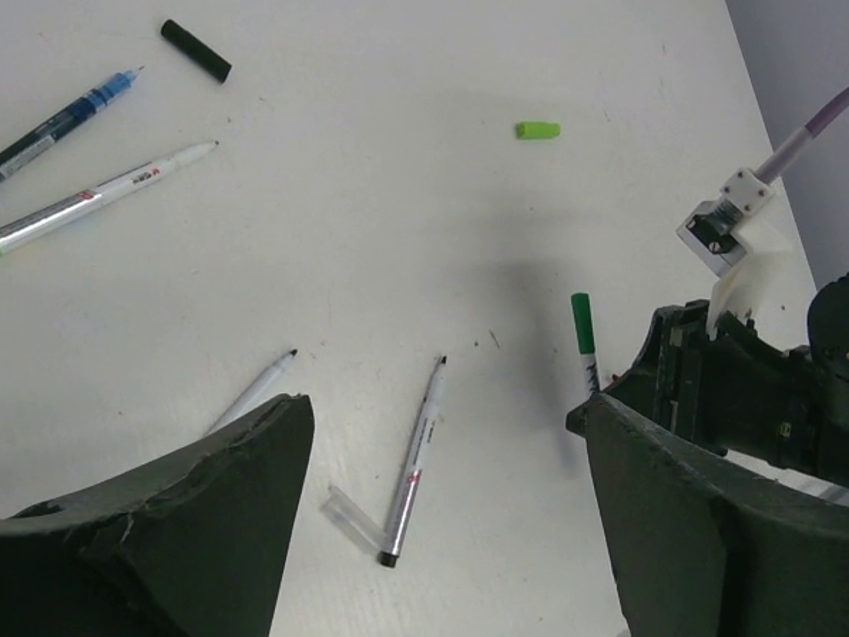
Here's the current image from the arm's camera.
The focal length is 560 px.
Question: If you stood in front of the camera looking at it, would the blue pen at (36,141) be on your left?
Options: no | yes
Answer: no

Question: If the gripper and the blue pen at (36,141) were listed in the camera's left-to-right order, would the blue pen at (36,141) come last?
Options: yes | no
Answer: no

Question: For someone facing the lens head-on, which arm, left or right, could reach the slim white-barrelled pen at (86,201) without crossing their body?
Options: right | left
Answer: right

